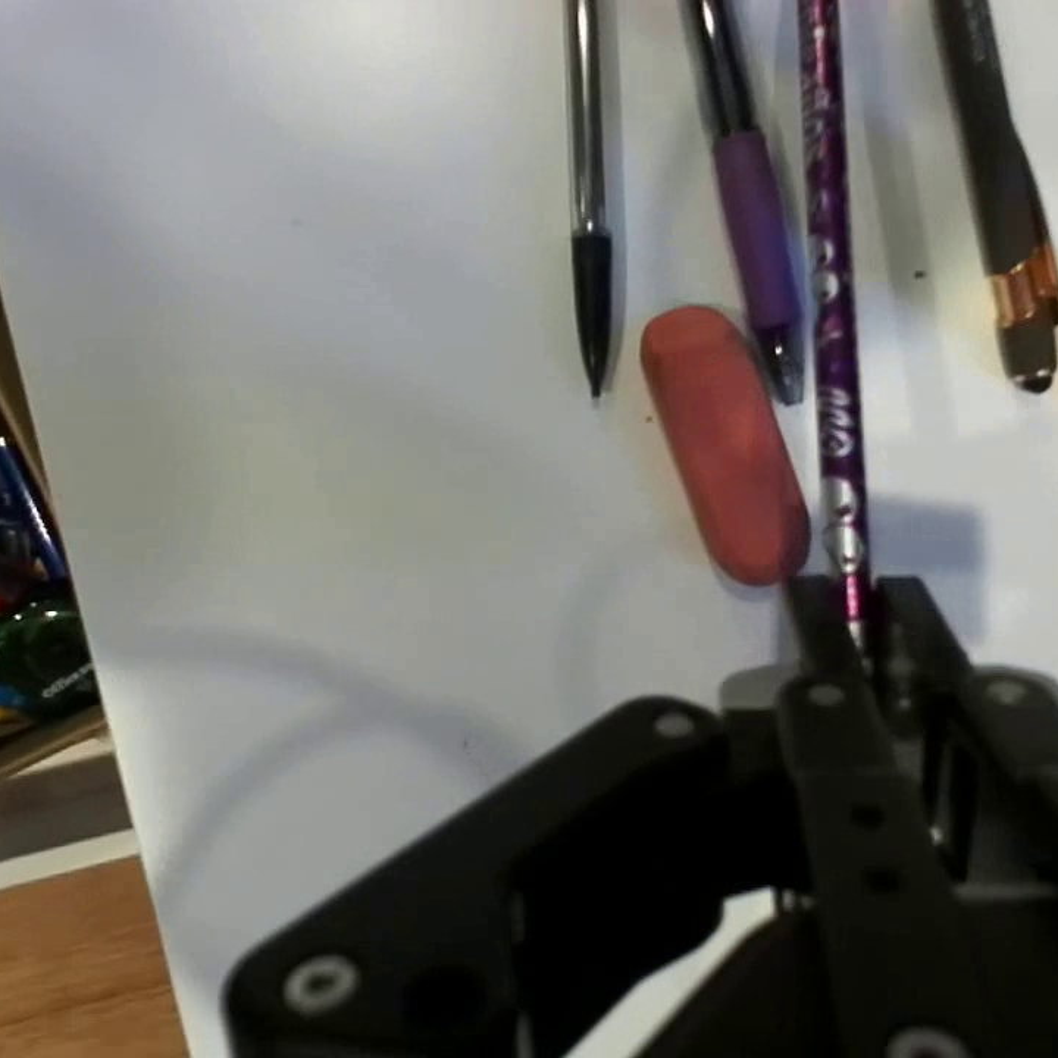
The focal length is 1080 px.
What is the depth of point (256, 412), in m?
0.211
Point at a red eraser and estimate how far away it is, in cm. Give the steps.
Location: (694, 354)
Endpoints: (674, 464), (778, 427)
Span in pixels = √((778 - 674)² + (464 - 427)²) = 110 px
Real span ≈ 2.2 cm
Depth = focal length · real span / span in pixels = 1080 · 2.2 / 110 = 21.6 cm
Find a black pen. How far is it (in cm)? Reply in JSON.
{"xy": [584, 225], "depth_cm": 21.7}
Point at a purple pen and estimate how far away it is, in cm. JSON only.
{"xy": [825, 122], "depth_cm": 17.3}
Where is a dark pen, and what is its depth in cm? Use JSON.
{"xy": [1008, 207], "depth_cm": 23.0}
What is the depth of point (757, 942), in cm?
9.2
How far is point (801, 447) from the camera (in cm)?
22.9
